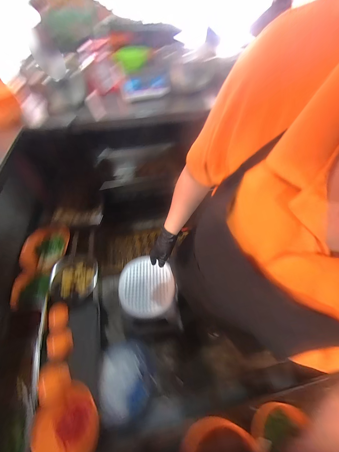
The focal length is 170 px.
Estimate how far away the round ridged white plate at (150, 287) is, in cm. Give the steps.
Edge pixels: (147, 255), (146, 319)
True size: about 31.1 cm
Size in the image = sqrt((147 - 146)^2 + (319 - 255)^2) = 64 px
Depth = focal length * true size / size in the image = 170 * 31.1 / 64 = 82.6 cm
